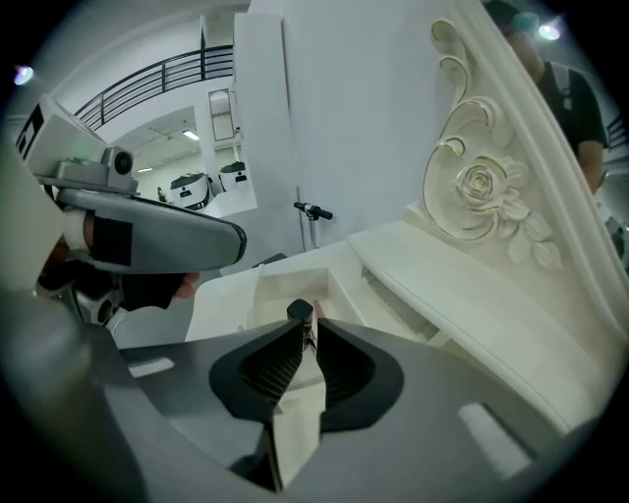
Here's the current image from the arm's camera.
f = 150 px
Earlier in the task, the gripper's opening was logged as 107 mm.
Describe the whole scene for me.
A wide fisheye view shows a gripper with black fingers in front of cream-white furniture with a carved floral decoration. On the left there is another grey device and, beyond it, an upper level with a dark railing. A person in dark clothing is partly visible at the upper right.
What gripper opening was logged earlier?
The gripper's opening was logged as 107 mm.
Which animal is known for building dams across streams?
Beavers are known for building dams across streams.
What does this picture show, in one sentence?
A gripper with black fingers points toward an ornate white piece of furniture in a bright room, with other equipment nearby.
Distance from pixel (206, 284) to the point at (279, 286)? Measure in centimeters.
Taking depth into account, the point at (279, 286) and pixel (206, 284) are 19.4 cm apart.
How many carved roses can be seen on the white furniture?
Just one
